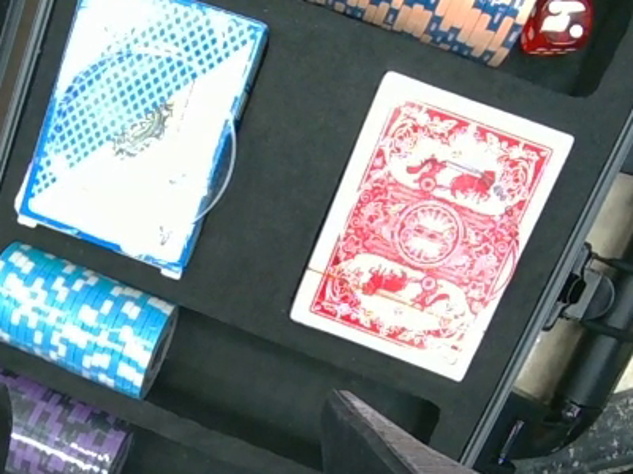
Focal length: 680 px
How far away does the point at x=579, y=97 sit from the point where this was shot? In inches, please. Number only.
9.9
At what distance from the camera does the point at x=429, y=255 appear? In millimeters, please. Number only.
241
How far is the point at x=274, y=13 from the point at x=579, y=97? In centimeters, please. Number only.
10.7
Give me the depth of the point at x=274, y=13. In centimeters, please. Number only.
24.0
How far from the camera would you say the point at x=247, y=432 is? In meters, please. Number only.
0.266
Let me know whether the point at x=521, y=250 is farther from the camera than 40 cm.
No
